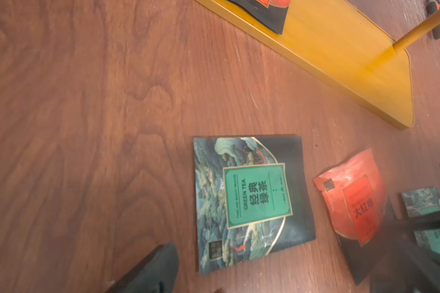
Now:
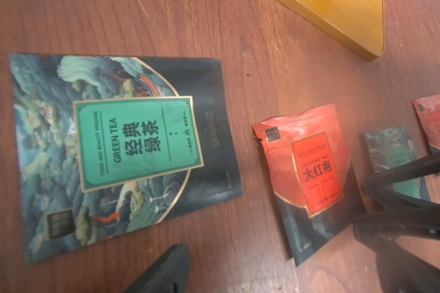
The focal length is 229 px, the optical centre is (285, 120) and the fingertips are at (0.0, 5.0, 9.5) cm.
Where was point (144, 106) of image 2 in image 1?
[259, 171]
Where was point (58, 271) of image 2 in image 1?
[212, 282]
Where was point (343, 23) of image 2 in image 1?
[381, 102]
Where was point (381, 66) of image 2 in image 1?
[411, 134]
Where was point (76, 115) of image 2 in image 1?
[224, 177]
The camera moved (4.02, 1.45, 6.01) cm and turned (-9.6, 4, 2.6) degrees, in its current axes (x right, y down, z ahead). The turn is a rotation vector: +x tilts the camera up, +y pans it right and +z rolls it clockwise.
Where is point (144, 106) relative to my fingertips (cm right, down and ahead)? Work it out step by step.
Same point in image 1: (259, 171)
Lens distortion: small
Without the rotation = (259, 171) rotated by (9.6, -4, -2.6) degrees = (245, 134)
Disparity in x = 245 - 144 = 101 px
Pixels from centre = 245 - 285 = -40 px
Depth = (focal length × move right - pixels from centre × move ahead) / disparity = (229 × 4.02 - (-40) × 6.01) / 101 = (920.58 - (-240.4)) / 101 = 1160.98 / 101 = 11.5 cm
Right of the camera = (x - centre x) × depth / focal length = (144 - 285) × 11.5 / 229 = -7.1 cm
Down from the camera = (y - centre y) × depth / focal length = (106 - 120) × 11.5 / 229 = -0.7 cm
Offset = (right, down, depth) - fingertips = (-7.1, -0.7, 11.5) - (0.0, 5.0, 9.5) = (-7.1, -5.7, 2.0) cm
Between the fingers? no
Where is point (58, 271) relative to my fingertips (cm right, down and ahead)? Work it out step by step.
Same point in image 1: (212, 282)
Lens distortion: small
Without the rotation = (212, 282) rotated by (9.6, -4, -2.6) degrees = (208, 236)
Disparity in x = 208 - 58 = 150 px
Pixels from centre = 208 - 285 = -77 px
Depth = (focal length × move right - pixels from centre × move ahead) / disparity = (229 × 4.02 - (-77) × 6.01) / 150 = (920.58 - (-462.77)) / 150 = 1383.35 / 150 = 9.2 cm
Right of the camera ≈ -9.2 cm
Down from the camera ≈ 5.7 cm
Offset = (right, down, depth) - fingertips = (-9.2, 5.7, 9.2) - (0.0, 5.0, 9.5) = (-9.2, 0.7, -0.3) cm
Between the fingers? no
